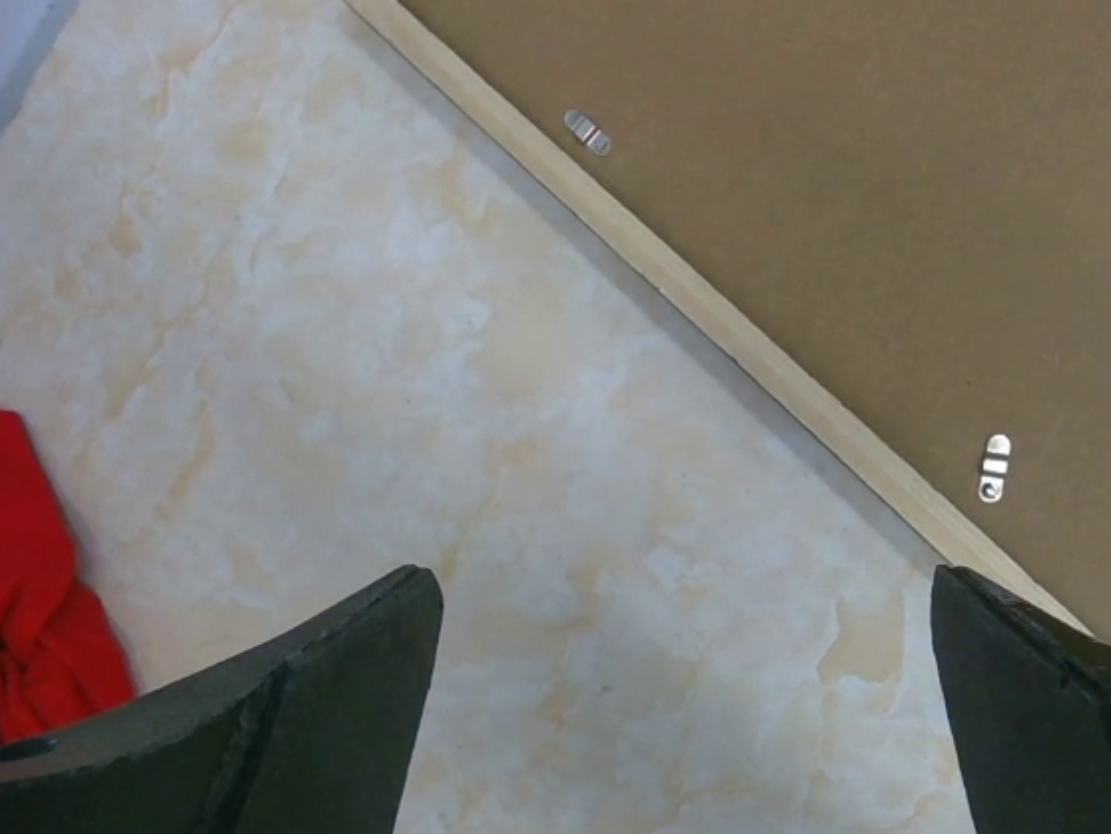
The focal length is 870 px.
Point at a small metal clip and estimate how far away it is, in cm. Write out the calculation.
Pixel: (994, 467)
Endpoints: (989, 503), (1000, 433)
Apparent span = sqrt((1000 - 989)^2 + (503 - 433)^2) = 71 px
Physical span: about 2.5 cm
Distance = focal length * physical span / apparent span = 870 * 2.5 / 71 = 30.6 cm
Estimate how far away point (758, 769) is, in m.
0.322
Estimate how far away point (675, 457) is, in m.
0.333
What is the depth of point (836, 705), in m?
0.317
